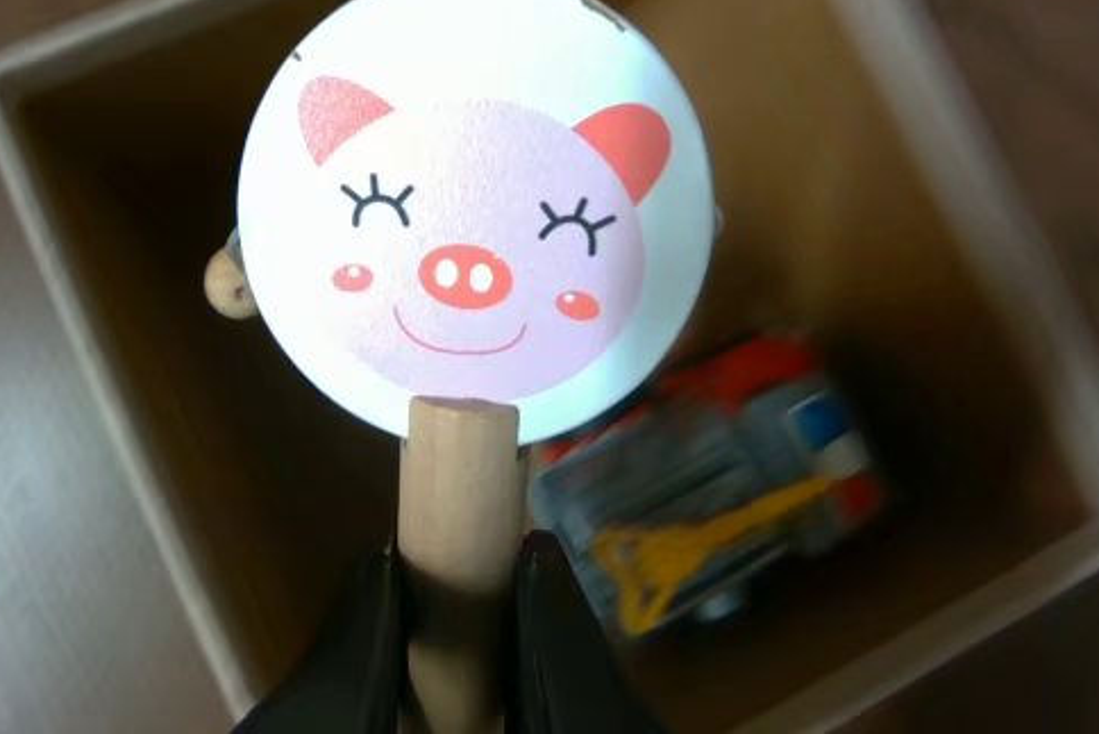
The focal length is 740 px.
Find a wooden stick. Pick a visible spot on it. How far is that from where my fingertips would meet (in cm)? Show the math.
Where the fingertips would meet: at (452, 592), depth ≈ 9.5 cm
Wooden stick: at (464, 471), depth ≈ 8.0 cm
Ahead = object depth − fingertip depth = 8.0 − 9.5 = -1.5 cm
Right of the fingertips ≈ 0.1 cm
Down from the fingertips ≈ -1.9 cm
Total distance = √(ahead² + right² + down²) = √((-1.5)² + 0.1² + (-1.9)²) = 2.4 cm
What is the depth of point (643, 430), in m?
0.187
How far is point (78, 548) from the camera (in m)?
0.225
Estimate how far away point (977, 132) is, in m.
0.276
